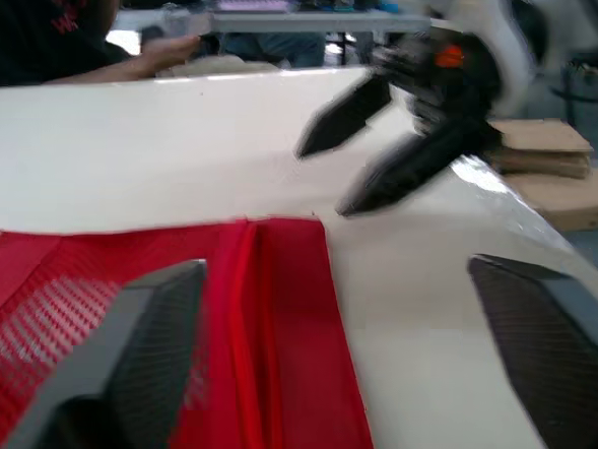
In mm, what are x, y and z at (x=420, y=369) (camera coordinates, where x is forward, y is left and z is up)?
(161, -50, -59)

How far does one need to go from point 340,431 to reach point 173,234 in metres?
0.140

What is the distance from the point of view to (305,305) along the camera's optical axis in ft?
0.604

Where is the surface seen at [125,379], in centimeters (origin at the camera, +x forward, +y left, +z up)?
(6.0, 2.6, -2.4)

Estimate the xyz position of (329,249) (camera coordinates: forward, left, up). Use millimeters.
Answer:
(223, -17, -14)

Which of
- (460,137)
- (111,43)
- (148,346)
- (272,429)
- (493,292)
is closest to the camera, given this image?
(148,346)

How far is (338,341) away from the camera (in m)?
0.168

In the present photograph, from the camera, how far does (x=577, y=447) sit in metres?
0.064

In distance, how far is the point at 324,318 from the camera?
0.178 meters

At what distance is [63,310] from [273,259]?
0.101 m

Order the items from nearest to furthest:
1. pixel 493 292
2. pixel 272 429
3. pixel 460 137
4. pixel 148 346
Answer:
pixel 148 346 → pixel 493 292 → pixel 272 429 → pixel 460 137

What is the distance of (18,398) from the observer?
0.483 feet

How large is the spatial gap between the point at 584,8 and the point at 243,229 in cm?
20.5

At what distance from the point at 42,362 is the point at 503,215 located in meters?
0.256

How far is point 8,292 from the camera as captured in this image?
0.196 m

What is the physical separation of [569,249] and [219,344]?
0.199 m

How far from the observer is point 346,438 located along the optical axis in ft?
0.444

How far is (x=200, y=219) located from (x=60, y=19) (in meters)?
0.661

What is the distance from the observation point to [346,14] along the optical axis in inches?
42.18

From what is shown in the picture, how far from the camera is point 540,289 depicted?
0.243ft

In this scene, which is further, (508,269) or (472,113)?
(472,113)

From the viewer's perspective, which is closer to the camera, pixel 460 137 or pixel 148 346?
pixel 148 346

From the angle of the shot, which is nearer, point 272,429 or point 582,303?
point 582,303
